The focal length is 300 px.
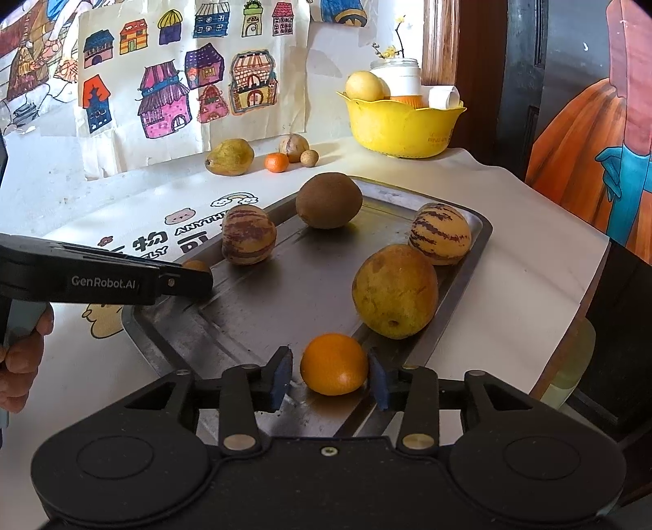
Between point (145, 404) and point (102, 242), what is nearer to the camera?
point (145, 404)

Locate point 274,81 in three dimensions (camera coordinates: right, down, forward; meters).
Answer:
(-0.088, -0.322, 0.411)

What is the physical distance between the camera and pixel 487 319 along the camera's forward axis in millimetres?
203

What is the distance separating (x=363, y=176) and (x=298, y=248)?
0.621 ft

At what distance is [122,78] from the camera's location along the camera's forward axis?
0.274 meters

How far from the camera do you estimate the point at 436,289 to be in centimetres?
17.2

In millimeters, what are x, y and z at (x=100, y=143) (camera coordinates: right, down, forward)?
(-324, -195, 307)

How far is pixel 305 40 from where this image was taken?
15.49 inches

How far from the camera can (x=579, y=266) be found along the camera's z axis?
0.841 feet

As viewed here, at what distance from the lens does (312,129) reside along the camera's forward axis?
512 mm

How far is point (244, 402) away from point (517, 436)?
2.65 inches

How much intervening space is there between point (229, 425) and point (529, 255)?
317mm

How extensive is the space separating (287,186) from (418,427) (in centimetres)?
36.2

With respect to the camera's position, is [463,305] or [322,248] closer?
[463,305]

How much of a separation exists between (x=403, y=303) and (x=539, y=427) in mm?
111

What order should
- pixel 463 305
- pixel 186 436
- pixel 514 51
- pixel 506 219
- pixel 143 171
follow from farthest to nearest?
1. pixel 514 51
2. pixel 143 171
3. pixel 506 219
4. pixel 463 305
5. pixel 186 436

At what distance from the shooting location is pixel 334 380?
129 millimetres

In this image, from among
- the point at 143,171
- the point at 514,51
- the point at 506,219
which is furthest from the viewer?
the point at 514,51

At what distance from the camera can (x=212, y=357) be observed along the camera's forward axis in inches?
7.17

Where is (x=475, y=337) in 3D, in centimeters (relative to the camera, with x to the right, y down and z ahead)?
(10.1, 3.9, 19.2)

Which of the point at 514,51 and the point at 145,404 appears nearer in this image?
the point at 145,404

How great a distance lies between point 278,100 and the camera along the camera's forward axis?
43.5 centimetres

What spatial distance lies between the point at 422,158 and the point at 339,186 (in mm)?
267
